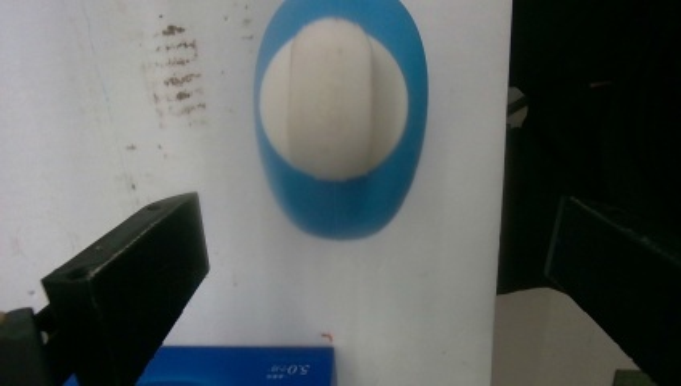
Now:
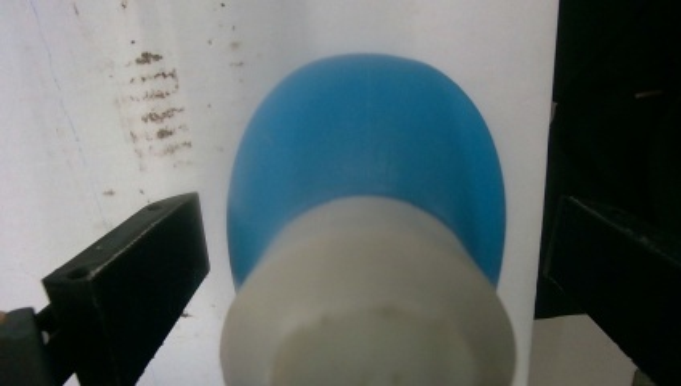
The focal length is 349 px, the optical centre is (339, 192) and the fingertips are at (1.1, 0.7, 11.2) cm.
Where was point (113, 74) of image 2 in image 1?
[142, 43]
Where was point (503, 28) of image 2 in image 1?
[468, 13]
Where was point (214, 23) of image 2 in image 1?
[230, 2]
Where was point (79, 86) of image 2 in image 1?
[112, 52]
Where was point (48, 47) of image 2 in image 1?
[89, 19]
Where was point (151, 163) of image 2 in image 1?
[170, 121]
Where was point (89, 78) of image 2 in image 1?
[121, 46]
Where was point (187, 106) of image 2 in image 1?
[203, 73]
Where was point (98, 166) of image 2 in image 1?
[123, 123]
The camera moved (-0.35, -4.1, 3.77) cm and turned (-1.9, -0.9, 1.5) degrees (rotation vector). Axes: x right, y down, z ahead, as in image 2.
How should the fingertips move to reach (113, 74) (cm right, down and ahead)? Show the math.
In image 1: (142, 43)
Lens distortion: small
Corrected for the turn = (142, 43) rotated by (1.9, 0.9, -1.5) degrees = (142, 36)
Shift in y = 36 - 74 = -38 px
Pixels from centre = 36 - 192 = -156 px
Depth = (focal length × move down - pixels from centre × move ahead) / shift = (349 × (-4.1) - (-156) × 3.77) / (-38) = (-1430.9 - (-588.12)) / (-38) = -842.78 / (-38) = 22.2 cm
Right of the camera ≈ -14.5 cm
Down from the camera ≈ -7.6 cm
From the fingertips = (right, down, depth) - fingertips = (-14.5, -7.6, 22.2) - (1.1, 0.7, 11.2) = (-15.6, -8.3, 11.0) cm
Between the fingers? no
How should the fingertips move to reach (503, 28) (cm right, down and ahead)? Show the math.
In image 1: (468, 13)
Lens distortion: small
Corrected for the turn = (468, 13) rotated by (1.9, 0.9, -1.5) degrees = (472, -6)
Shift in y = -6 - 28 = -34 px
Pixels from centre = -6 - 192 = -198 px
Depth = (focal length × move down - pixels from centre × move ahead) / shift = (349 × (-4.1) - (-198) × 3.77) / (-34) = (-1430.9 - (-746.46)) / (-34) = -684.44 / (-34) = 20.1 cm
Right of the camera ≈ 9.6 cm
Down from the camera ≈ -9.6 cm
From the fingertips = (right, down, depth) - fingertips = (9.6, -9.6, 20.1) - (1.1, 0.7, 11.2) = (8.5, -10.3, 8.9) cm
Between the fingers? no
